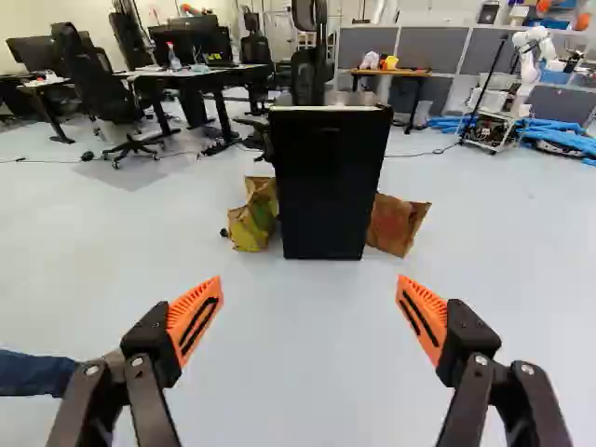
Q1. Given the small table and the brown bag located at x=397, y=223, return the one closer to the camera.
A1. The brown bag is the nearer one.

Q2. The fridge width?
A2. About 1.5 ft across.

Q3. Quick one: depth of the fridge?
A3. 3.3 ft, roughly.

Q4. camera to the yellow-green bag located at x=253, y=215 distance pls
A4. 4.4 ft, roughly.

